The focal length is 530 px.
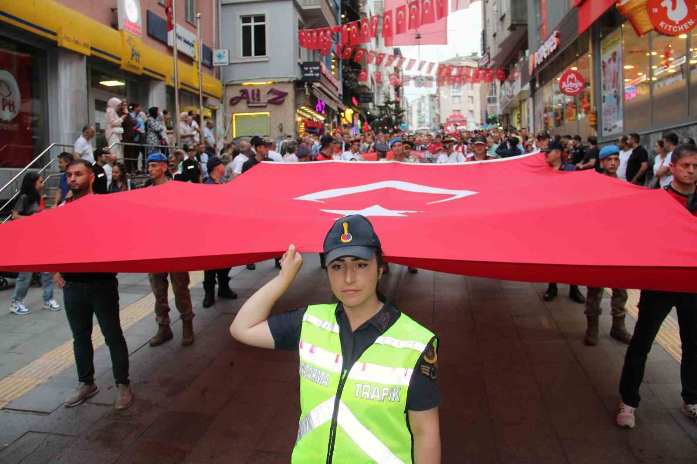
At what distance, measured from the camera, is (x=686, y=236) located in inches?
110

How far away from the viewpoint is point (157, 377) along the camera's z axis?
16.2ft

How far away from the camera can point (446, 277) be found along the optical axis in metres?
8.41

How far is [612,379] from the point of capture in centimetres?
467

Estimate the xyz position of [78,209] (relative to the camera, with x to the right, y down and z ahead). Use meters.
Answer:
(-1.84, -0.16, 3.64)

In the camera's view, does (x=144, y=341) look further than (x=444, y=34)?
No

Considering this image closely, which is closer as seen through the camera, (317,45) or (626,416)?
(626,416)

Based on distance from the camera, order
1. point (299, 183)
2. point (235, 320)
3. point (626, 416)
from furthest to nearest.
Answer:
point (299, 183) > point (626, 416) > point (235, 320)

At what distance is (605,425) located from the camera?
154 inches

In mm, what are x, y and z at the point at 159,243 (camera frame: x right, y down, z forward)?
(-1126, 71, 3176)

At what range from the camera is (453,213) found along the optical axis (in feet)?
12.0

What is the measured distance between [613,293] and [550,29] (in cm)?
1946

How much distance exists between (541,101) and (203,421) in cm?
2538

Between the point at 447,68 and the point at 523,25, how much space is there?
8.36 meters

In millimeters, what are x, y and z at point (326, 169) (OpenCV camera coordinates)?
(-239, -678, 5789)

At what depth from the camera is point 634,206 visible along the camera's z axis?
3246 millimetres

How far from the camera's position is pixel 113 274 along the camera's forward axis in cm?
422

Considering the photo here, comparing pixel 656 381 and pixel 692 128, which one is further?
pixel 692 128

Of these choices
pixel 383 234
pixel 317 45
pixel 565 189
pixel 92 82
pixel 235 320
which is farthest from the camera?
pixel 317 45

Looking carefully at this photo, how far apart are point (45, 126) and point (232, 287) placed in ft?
26.3

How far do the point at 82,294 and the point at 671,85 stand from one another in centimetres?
1272

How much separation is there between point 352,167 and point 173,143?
10.8 m

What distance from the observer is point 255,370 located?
5094mm
